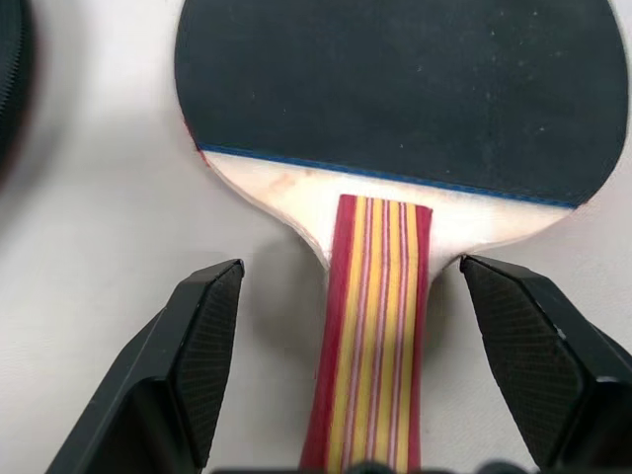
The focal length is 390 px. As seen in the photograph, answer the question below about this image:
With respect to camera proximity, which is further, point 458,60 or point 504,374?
point 458,60

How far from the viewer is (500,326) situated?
0.083 meters

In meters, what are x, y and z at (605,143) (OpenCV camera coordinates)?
(0.093, -0.029, 0.121)

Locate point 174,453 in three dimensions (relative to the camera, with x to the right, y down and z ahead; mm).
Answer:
(-22, 36, 63)

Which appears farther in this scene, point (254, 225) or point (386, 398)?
point (254, 225)

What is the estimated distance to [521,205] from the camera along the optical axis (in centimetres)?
11.2

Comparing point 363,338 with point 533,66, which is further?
point 533,66

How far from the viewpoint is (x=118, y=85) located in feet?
0.421

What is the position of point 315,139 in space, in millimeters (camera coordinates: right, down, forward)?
(1, -29, 116)

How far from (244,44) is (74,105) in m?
0.059

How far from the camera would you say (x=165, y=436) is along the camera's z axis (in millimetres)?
62

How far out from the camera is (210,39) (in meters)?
0.119

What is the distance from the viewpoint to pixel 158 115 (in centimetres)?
12.7

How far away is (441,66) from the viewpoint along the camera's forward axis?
0.122 metres

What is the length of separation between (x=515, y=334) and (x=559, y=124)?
0.255 ft

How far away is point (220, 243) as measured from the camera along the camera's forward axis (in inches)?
4.62

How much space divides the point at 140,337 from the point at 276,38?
3.88 inches

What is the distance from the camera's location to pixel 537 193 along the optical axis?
0.374 feet

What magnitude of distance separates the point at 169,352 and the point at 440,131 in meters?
0.096

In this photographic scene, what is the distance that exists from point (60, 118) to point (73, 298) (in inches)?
2.33

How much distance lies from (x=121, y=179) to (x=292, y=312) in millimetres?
67
